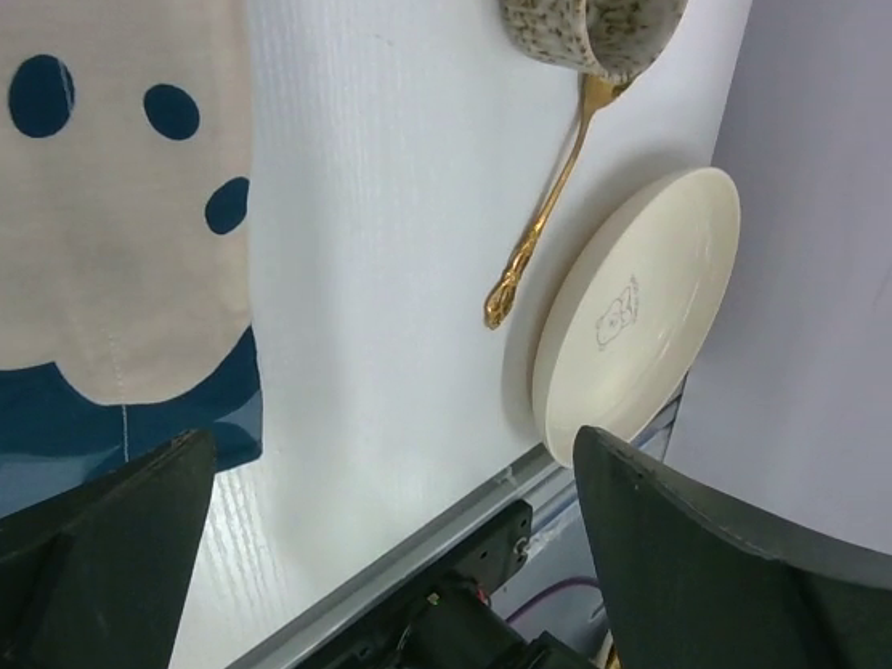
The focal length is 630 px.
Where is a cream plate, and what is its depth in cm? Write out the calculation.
Position in the image: (637, 304)
Opposite edges: (559, 460), (705, 169)
Span in pixels = √((705 - 559)² + (460 - 169)²) = 326 px
Actual span ≈ 19.3 cm
Depth = focal length × actual span / span in pixels = 630 × 19.3 / 326 = 37.3 cm
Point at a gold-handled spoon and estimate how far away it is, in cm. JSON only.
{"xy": [600, 93], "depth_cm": 28.6}
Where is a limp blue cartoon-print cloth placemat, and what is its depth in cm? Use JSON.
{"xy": [60, 117], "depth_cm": 15.2}
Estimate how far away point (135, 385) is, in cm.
20.0
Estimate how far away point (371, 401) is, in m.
0.283
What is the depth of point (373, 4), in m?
0.194
